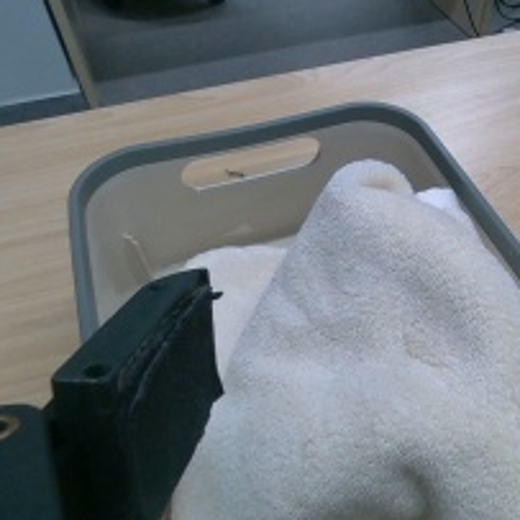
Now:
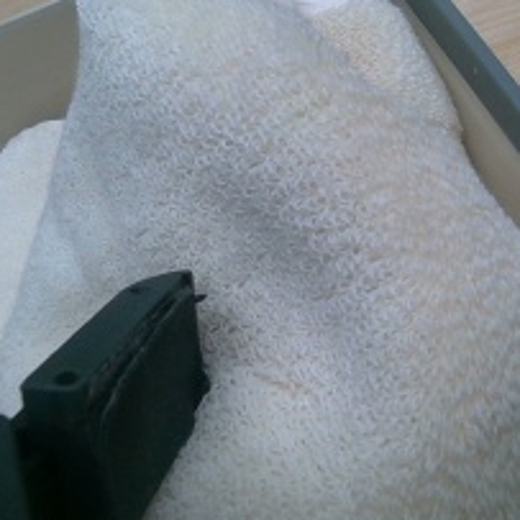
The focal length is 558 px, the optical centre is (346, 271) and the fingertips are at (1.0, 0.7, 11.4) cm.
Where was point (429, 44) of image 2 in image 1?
[482, 234]
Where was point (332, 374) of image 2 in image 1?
[460, 359]
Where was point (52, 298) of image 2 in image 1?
[281, 331]
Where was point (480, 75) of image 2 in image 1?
[510, 252]
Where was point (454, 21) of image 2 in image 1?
[498, 225]
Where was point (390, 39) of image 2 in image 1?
[469, 227]
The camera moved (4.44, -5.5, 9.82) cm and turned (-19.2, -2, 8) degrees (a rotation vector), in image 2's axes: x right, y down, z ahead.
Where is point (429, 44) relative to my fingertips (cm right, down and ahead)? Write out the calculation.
Match in image 1: (482, 234)
Lens distortion: small
With the camera's turn undone = (482, 234) rotated by (19.2, 2, -8) degrees = (495, 11)
Parallax in x = 495 − 429 = 66 px
Pixels from centre = 495 − 346 = 149 px
Depth = (focal length × move right − pixels from centre × move ahead) ÷ parallax = (558 × 4.44 − 149 × 9.82) ÷ 66 = (2477.52 − 1463.18) ÷ 66 = 1014.34 ÷ 66 = 15.4 cm
Right of the camera = (x − centre x) × depth ÷ focal length = (429 − 346) × 15.4 ÷ 558 = 2.3 cm
Down from the camera = (y − centre y) × depth ÷ focal length = (44 − 271) × 15.4 ÷ 558 = -6.3 cm
From the fingertips = (right, down, depth) − fingertips = (2.3, -6.3, 15.4) − (1.0, 0.7, 11.4) = (1.3, -7.0, 4.0) cm
Between the fingers? no
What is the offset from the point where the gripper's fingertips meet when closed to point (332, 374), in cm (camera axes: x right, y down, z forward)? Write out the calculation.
Match in image 1: (460, 359)
Lens distortion: small
With the camera's turn undone = (460, 359) rotated by (19.2, 2, -8) degrees = (480, 152)
Parallax in y = 152 − 374 = -222 px
Pixels from centre = 152 − 271 = -119 px
Depth = (focal length × move down − pixels from centre × move ahead) ÷ parallax = (558 × (-5.5) − (-119) × 9.82) ÷ (-222) = (-3069 − (-1168.58)) ÷ (-222) = -1900.42 ÷ (-222) = 8.6 cm
Right of the camera = (x − centre x) × depth ÷ focal length = (332 − 346) × 8.6 ÷ 558 = -0.2 cm
Down from the camera = (y − centre y) × depth ÷ focal length = (374 − 271) × 8.6 ÷ 558 = 1.6 cm
From the fingertips = (right, down, depth) − fingertips = (-0.2, 1.6, 8.6) − (1.0, 0.7, 11.4) = (-1.2, 0.9, -2.8) cm
Between the fingers? maybe
